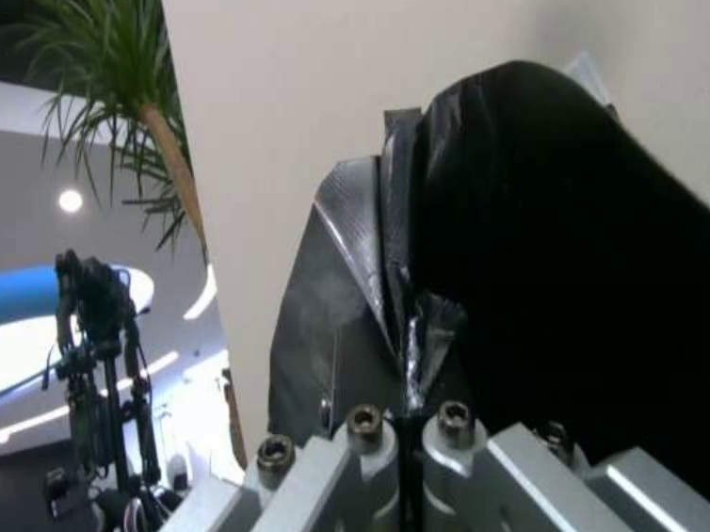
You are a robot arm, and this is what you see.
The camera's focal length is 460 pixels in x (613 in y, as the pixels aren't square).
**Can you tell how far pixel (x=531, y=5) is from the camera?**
I'd say 14.3 inches.

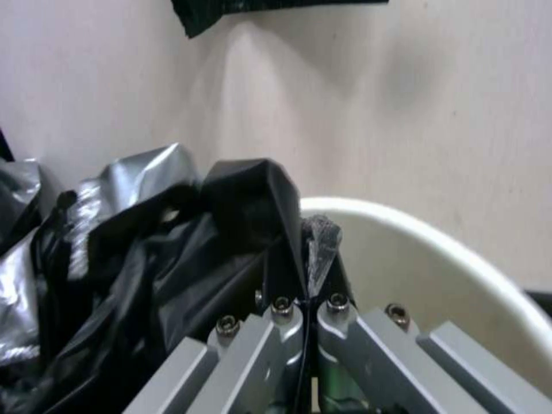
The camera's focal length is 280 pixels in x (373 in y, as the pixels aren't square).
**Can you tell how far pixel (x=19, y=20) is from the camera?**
I'd say 17.3 inches.

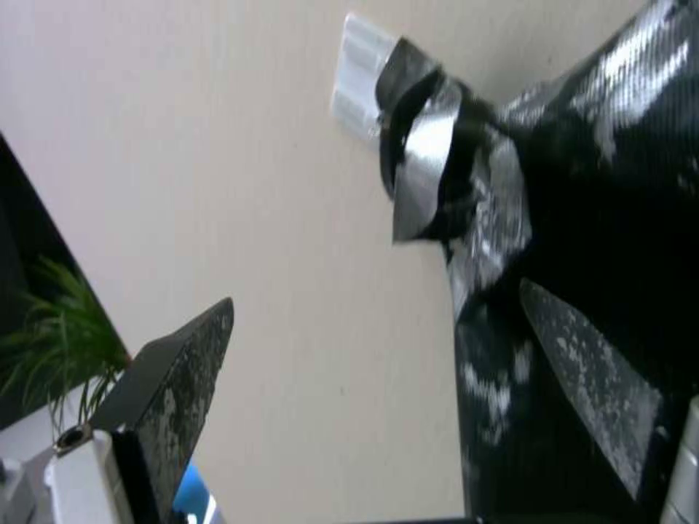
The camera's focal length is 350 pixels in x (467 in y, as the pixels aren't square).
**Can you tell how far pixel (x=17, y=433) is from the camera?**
I'd say 104.9 inches.

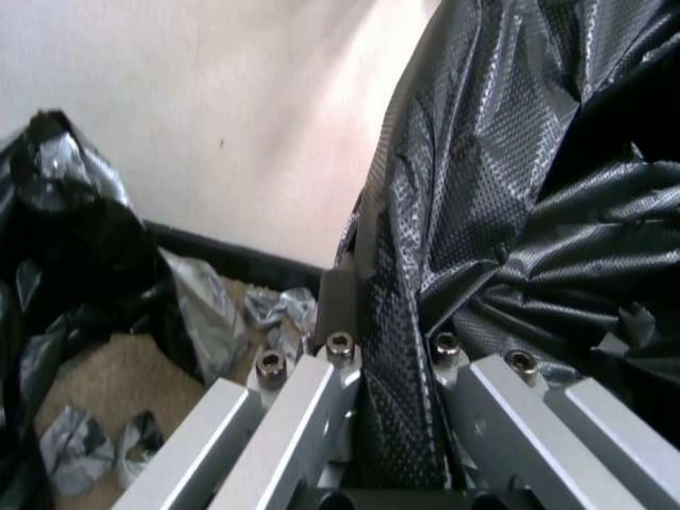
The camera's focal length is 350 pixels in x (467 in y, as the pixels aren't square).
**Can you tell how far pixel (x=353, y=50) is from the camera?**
I'd say 13.7 inches.

